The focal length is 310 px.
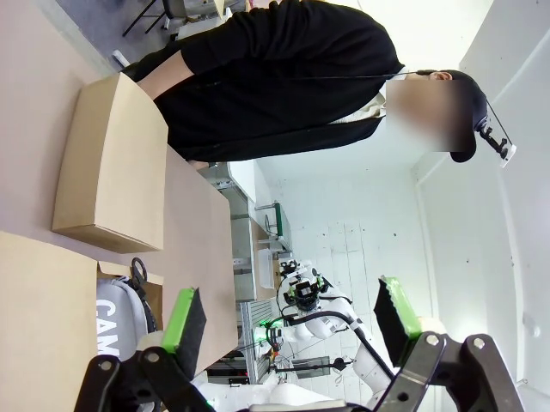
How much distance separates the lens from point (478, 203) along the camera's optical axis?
2.413m

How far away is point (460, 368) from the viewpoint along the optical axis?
0.269 feet

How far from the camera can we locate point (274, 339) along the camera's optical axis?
7.227ft

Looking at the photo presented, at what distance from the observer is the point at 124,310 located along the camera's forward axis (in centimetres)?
36.1

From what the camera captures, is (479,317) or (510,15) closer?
(510,15)

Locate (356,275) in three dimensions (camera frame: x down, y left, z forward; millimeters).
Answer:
(716, -905, 3336)

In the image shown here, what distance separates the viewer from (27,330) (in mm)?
197

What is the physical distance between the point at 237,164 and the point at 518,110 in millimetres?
2096

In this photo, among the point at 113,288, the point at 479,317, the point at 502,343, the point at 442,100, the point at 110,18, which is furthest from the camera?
the point at 479,317

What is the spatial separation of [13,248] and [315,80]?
0.619 metres

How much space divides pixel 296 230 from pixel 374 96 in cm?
297.8

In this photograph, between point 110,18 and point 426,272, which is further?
point 426,272

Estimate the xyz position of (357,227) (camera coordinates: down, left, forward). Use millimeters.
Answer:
(199, -947, 3501)

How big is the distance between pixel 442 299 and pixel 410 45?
2.608m

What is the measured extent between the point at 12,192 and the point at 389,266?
137.45 inches

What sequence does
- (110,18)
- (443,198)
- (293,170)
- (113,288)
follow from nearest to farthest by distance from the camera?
1. (113,288)
2. (110,18)
3. (443,198)
4. (293,170)

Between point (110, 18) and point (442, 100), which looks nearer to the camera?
point (442, 100)

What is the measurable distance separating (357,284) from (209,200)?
2.681 metres

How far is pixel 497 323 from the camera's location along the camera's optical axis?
6.704 ft

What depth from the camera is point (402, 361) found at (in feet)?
0.332

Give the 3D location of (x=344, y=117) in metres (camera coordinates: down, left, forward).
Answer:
(-0.224, -0.166, 0.711)

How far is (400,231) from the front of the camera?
11.201ft

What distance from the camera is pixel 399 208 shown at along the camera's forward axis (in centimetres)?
350.3
